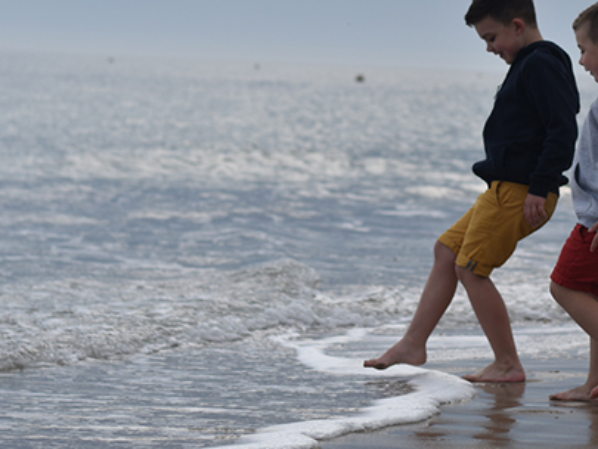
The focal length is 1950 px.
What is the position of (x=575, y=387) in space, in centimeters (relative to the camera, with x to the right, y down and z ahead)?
(118, 70, 830)

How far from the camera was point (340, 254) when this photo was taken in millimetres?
18509

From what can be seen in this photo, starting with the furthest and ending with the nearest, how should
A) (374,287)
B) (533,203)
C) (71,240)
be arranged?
1. (71,240)
2. (374,287)
3. (533,203)

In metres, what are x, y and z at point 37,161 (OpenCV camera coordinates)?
(-4.98, -1.20, 37.55)

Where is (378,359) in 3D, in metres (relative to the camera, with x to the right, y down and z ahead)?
(0.37, 0.62, 8.98)

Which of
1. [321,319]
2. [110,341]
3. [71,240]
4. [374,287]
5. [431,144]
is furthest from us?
[431,144]

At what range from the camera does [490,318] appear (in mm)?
8496

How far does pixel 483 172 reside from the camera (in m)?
8.21

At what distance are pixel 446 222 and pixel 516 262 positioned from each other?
23.4 ft

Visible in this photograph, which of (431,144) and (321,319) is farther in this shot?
(431,144)

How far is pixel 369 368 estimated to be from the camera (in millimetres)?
9375

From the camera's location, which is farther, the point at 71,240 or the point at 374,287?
the point at 71,240

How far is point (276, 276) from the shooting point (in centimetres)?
1479

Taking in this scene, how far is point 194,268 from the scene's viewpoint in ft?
54.8

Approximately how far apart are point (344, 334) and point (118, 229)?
366 inches

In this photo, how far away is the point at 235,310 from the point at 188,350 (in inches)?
76.5

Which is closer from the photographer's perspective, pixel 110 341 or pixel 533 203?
pixel 533 203

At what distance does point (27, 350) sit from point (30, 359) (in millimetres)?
204

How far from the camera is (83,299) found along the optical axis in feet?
43.4

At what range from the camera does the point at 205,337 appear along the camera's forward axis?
36.2 ft

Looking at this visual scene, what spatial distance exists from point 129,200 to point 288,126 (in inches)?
1745

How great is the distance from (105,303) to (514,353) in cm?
475

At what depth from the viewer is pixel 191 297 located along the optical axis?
1347 centimetres
